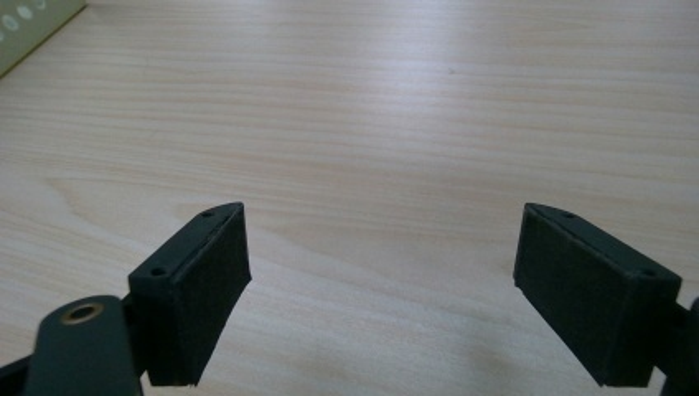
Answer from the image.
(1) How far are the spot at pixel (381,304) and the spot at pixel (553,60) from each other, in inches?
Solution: 6.8 in
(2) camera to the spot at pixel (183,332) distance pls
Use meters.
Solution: 0.066 m
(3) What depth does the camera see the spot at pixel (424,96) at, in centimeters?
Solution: 19.6 cm
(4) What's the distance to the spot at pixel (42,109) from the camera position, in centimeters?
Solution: 23.1 cm
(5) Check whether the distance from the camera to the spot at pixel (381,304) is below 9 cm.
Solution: No
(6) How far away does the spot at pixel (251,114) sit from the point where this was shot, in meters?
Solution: 0.204 m
